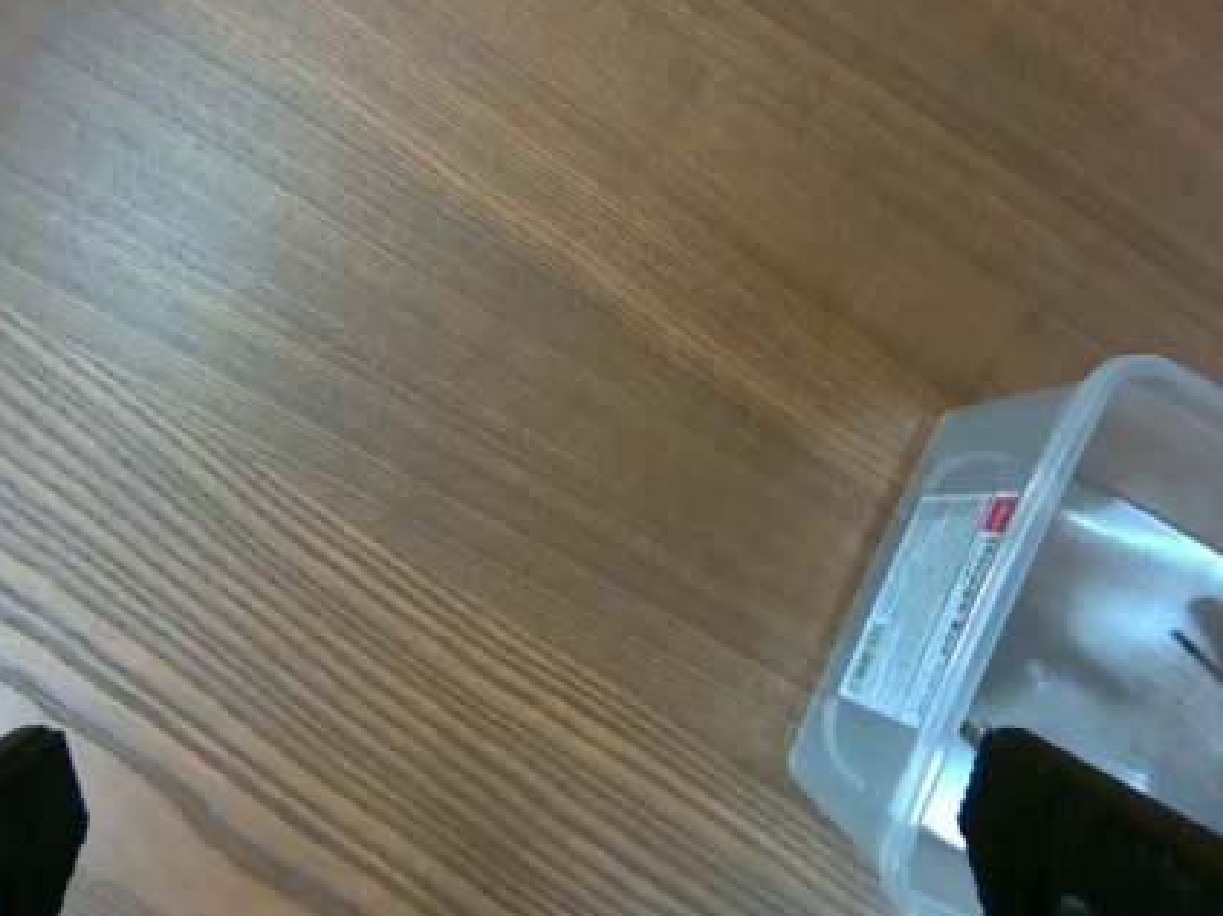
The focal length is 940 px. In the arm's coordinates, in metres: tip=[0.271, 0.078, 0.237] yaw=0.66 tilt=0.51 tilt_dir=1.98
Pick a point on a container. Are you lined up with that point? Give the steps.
Container: at (1123, 512)
Going straight down, the gripper lands at: (433, 561)
Gap right in the image ≈ 0.281 m
Gap up in the image ≈ 0.019 m
Image right, in the arm's axes = (cos(yaw), sin(yaw)) = (cos(0.66), sin(0.66)) = (0.790, 0.613)
Image up, in the arm's axes = (-sin(yaw), cos(yaw)) = (-0.613, 0.790)
Move = gap right × image right + gap up × image up = 0.281 × (0.790, 0.613) + 0.019 × (-0.613, 0.790) = (0.210, 0.187) m
Target = tip + move = (0.271, 0.078) + (0.210, 0.187) = (0.481, 0.265) m
Distance to move = √(0.210² + 0.187²) = 0.281 m
Lined up (within 0.02 m)? 0.281 ≥ 0.02, so no
